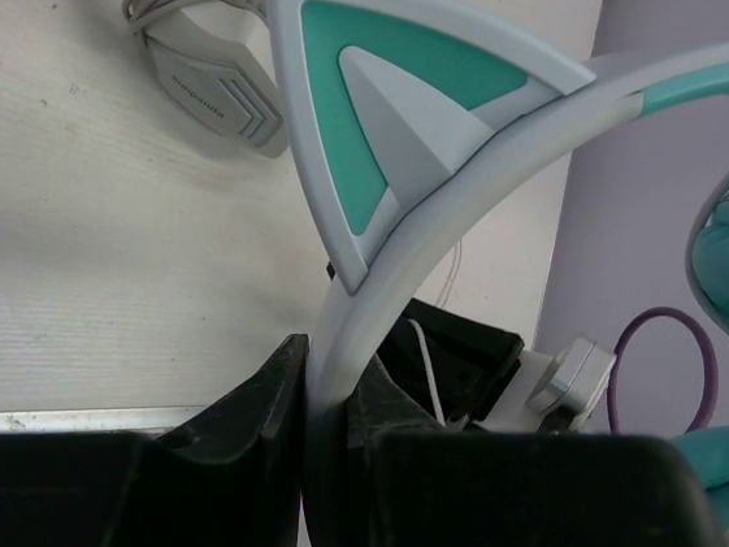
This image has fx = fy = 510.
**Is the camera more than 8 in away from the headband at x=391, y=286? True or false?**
False.

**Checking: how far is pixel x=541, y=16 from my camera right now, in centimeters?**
Close to 65.7 cm.

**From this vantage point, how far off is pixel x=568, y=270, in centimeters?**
80.6 cm, roughly.

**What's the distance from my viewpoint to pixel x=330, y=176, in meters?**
That's 0.085 m.

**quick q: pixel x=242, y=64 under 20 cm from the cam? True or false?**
False.

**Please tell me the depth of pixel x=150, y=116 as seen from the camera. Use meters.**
The camera is 0.341 m from pixel x=150, y=116.

